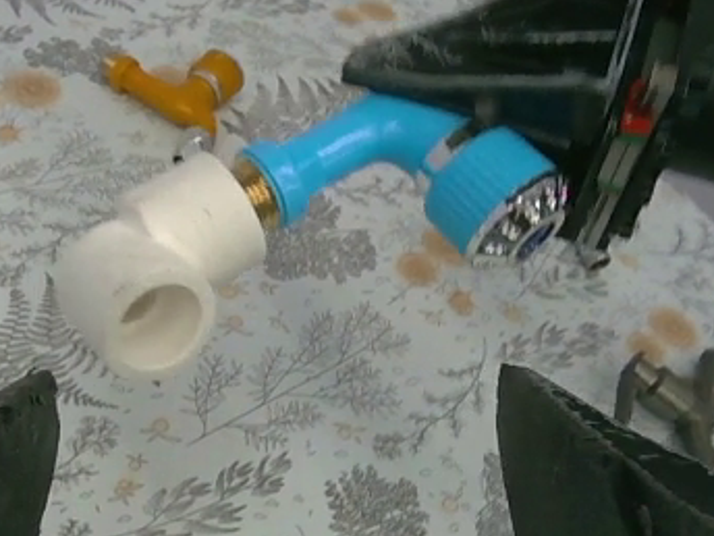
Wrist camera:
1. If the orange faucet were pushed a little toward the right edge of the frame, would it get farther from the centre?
no
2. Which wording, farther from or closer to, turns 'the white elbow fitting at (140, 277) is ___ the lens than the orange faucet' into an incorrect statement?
farther from
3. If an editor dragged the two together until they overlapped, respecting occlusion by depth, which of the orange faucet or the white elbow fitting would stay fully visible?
the white elbow fitting
